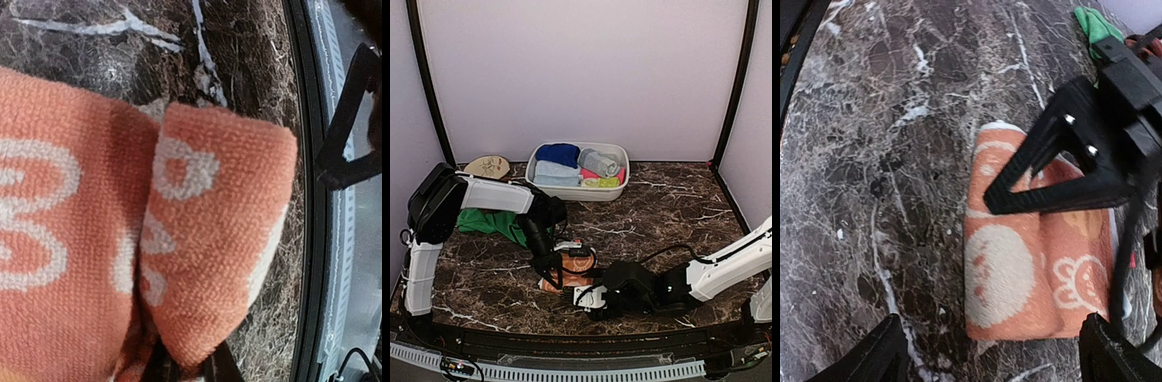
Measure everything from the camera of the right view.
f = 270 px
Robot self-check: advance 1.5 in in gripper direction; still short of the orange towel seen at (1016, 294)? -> No
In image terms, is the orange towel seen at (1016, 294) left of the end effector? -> No
